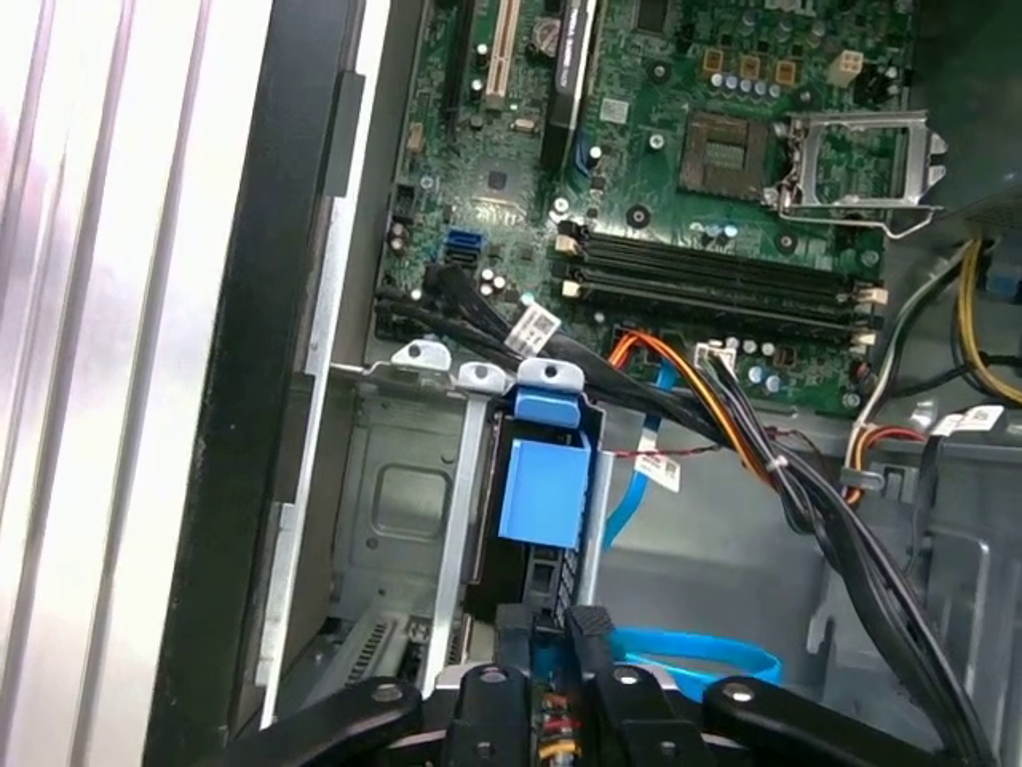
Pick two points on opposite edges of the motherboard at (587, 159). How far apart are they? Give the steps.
Actual size ≈ 23.7 cm
Edge pixels: (405, 128), (888, 212)
Size in pixels = √((888 - 405)² + (212 - 128)²) = 490 px
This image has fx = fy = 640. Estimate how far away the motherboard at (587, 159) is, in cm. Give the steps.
Depth = focal length · actual size / size in pixels = 640 · 23.7 / 490 = 31.0 cm
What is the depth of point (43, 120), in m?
0.324
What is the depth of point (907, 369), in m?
0.322
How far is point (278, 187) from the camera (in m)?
0.150
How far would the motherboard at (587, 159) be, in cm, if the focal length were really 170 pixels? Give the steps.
Depth = focal length · actual size / size in pixels = 170 · 23.7 / 490 = 8.2 cm
